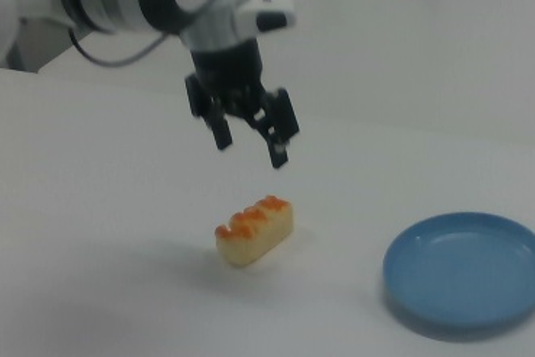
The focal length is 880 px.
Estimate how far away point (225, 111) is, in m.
1.025
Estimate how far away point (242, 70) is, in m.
0.959
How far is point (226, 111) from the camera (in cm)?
102.3
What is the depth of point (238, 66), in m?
0.954
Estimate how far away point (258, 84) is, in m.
0.982
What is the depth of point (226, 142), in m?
1.085
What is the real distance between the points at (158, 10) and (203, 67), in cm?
15.2
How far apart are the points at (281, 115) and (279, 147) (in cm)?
4.8
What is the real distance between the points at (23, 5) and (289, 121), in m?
0.314
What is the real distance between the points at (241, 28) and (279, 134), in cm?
12.9
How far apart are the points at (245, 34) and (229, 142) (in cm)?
19.6
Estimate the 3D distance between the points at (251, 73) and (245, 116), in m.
0.054
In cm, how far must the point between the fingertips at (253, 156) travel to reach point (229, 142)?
4.4
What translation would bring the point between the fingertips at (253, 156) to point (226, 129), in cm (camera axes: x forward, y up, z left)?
1.8, 3.2, 3.3
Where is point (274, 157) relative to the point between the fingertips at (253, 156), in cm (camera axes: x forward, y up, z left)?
-4.6, -0.2, -2.8
